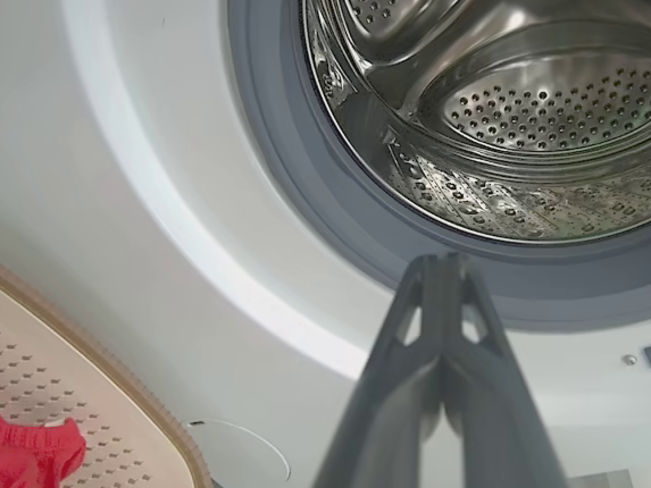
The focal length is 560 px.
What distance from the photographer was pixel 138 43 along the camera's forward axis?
1.133 ft

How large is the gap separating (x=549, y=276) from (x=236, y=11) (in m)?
0.259

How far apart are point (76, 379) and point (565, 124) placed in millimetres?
584

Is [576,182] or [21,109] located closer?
[21,109]

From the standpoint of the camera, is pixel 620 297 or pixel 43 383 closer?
pixel 620 297

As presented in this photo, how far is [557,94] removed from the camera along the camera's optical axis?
2.153 feet

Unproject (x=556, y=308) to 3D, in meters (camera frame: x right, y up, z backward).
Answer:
(0.153, -0.044, -0.356)

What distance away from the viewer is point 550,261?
0.395 meters

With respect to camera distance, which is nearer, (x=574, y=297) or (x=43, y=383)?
(x=574, y=297)

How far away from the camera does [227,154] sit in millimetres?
374

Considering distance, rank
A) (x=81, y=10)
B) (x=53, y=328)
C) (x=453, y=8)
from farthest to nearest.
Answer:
(x=453, y=8) → (x=53, y=328) → (x=81, y=10)

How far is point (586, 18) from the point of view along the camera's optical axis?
0.587 meters

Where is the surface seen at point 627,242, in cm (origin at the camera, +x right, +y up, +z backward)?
(21.3, 0.1, -36.8)

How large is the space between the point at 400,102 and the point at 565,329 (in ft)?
1.488

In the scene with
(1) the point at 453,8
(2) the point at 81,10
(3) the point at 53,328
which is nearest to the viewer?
(2) the point at 81,10

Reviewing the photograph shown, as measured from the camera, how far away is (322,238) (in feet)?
1.284

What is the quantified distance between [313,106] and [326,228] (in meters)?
0.093

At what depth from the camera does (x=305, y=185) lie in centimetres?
36.6

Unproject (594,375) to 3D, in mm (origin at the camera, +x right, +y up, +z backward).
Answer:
(193, -96, -379)

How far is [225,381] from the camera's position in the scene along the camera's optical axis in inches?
19.07

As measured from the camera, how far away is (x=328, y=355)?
0.434m

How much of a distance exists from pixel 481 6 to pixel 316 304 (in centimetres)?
41.5

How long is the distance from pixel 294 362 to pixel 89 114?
0.216m
